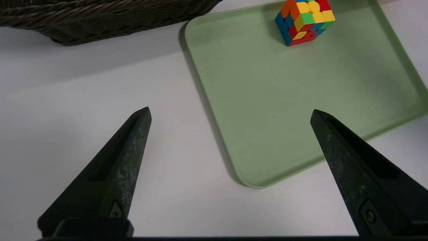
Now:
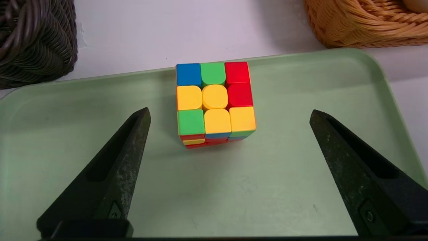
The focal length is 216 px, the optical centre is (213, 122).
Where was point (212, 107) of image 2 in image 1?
[314, 11]
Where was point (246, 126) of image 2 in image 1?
[330, 19]
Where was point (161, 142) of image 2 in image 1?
[273, 44]
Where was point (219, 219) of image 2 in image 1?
[313, 78]
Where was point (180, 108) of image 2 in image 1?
[300, 12]
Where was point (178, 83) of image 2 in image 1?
[296, 1]
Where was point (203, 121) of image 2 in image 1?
[312, 16]
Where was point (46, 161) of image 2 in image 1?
[217, 58]
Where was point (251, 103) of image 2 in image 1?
[330, 9]
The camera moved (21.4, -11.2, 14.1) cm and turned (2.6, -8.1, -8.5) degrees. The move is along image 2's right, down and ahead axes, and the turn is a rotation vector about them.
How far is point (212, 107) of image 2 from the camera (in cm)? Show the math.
In image 1: (314, 11)
Lens distortion: small
Corrected for the turn = (314, 11) rotated by (-2.6, 8.1, 8.5) degrees = (368, 34)
Shift in x = 368 − 212 = 156 px
Pixels from centre = 368 − 213 = 155 px
Depth = (focal length × move right − pixels from centre × move ahead) ÷ shift = (216 × 21.4 − 155 × 14.1) ÷ 156 = (4622.4 − 2185.5) ÷ 156 = 2436.9 ÷ 156 = 15.6 cm
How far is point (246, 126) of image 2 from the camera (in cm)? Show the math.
In image 1: (330, 19)
Lens distortion: small
Corrected for the turn = (330, 19) rotated by (-2.6, 8.1, 8.5) degrees = (385, 43)
Shift in x = 385 − 246 = 139 px
Pixels from centre = 385 − 213 = 172 px
Depth = (focal length × move right − pixels from centre × move ahead) ÷ shift = (216 × 21.4 − 172 × 14.1) ÷ 139 = (4622.4 − 2425.2) ÷ 139 = 2197.2 ÷ 139 = 15.8 cm
